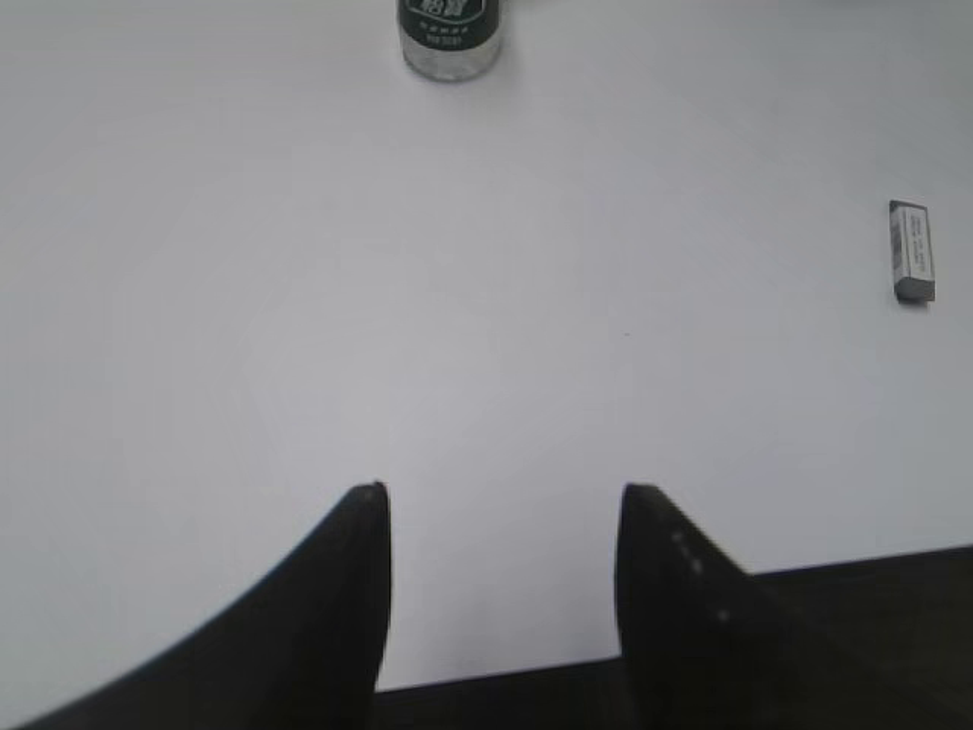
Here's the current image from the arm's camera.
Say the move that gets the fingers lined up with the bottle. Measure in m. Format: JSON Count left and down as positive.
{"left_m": 0.024, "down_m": -0.079}
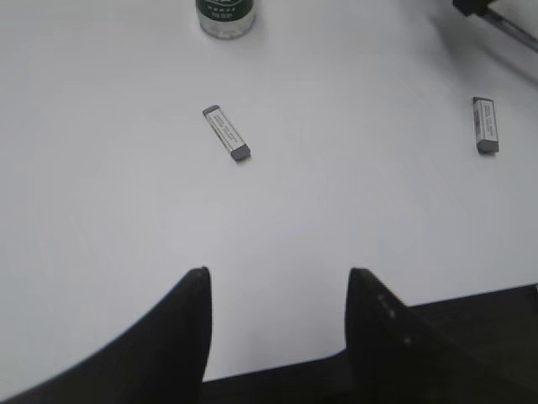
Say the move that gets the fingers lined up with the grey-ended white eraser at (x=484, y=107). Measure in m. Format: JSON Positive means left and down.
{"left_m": -0.198, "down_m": -0.002}
